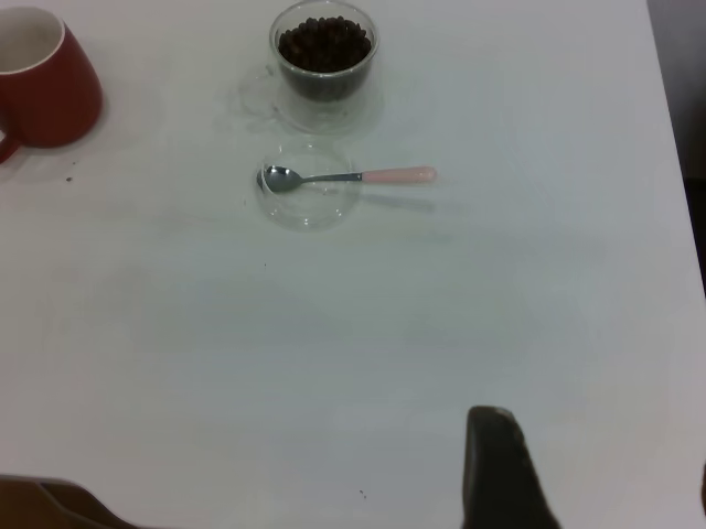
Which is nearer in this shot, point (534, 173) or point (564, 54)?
point (534, 173)

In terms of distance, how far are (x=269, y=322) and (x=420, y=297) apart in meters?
0.117

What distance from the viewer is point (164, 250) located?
1.745 feet

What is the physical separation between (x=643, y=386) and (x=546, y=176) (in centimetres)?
18.8

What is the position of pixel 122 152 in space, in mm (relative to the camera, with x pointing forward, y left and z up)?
(578, 192, 101)

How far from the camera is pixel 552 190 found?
561mm

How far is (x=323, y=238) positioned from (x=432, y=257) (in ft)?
0.290

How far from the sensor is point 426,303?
0.510 meters

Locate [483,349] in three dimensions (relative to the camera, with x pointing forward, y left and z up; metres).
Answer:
(0.493, -0.100, -0.058)

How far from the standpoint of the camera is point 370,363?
48.7 cm

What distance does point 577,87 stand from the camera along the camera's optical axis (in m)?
0.616

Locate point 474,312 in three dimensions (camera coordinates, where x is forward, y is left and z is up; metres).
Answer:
(0.507, -0.096, -0.032)

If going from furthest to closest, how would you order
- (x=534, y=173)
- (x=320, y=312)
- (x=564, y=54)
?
(x=564, y=54), (x=534, y=173), (x=320, y=312)

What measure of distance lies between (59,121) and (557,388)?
438 mm

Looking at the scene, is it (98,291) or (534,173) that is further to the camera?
(534,173)

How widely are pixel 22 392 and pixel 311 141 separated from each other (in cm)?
30.1

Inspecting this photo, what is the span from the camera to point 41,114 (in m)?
0.534

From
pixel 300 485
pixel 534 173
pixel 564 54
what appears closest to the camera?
pixel 300 485

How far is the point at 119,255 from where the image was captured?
1.739 ft

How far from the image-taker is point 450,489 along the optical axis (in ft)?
1.461

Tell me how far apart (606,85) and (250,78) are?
325 millimetres

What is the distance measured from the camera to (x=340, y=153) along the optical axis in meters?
0.579
